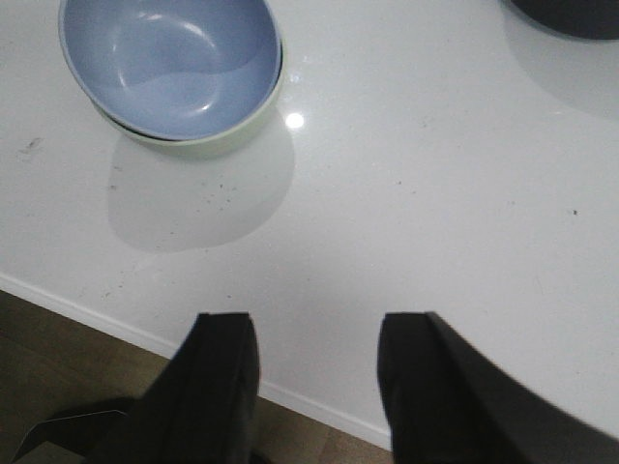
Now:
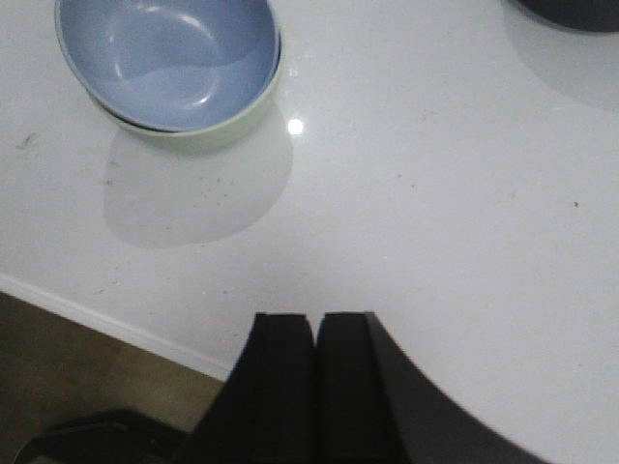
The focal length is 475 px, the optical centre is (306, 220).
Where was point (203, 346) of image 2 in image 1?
hidden
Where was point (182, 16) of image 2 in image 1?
[184, 24]
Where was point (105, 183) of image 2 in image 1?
[110, 188]
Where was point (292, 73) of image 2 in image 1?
[293, 79]
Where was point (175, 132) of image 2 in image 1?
[177, 141]
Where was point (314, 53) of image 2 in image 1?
[316, 58]
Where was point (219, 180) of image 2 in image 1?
[221, 186]
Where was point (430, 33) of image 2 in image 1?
[431, 38]
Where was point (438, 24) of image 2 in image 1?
[439, 29]
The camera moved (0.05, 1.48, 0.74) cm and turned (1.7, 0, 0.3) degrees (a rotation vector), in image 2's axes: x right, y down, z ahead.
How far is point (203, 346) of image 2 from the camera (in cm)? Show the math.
Same point in image 1: hidden, so can't triangulate
Estimated depth ≈ 30.2 cm
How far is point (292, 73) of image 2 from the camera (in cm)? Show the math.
Same point in image 1: (293, 79)
Lens distortion: small
Corrected for the turn = (293, 79) rotated by (-1.7, 0, -0.3) degrees = (292, 94)
Shift in y = 94 − 73 = 21 px
Pixels from centre = 94 − 220 = -126 px
Depth = (focal length × move down − pixels from centre × move ahead) / shift = (475 × 1.48 − (-126) × 0.74) / 21 = (703 − (-93.24)) / 21 = 796.24 / 21 = 37.9 cm
